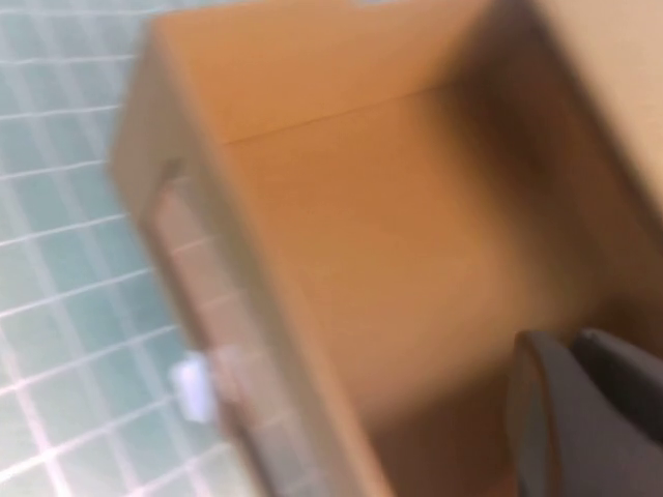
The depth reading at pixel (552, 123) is 388 millimeters.
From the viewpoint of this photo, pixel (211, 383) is 318 millimeters away.
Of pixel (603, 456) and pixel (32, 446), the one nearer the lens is pixel (603, 456).
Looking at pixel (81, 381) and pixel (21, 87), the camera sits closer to pixel (81, 381).
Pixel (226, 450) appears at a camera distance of 457 millimeters.
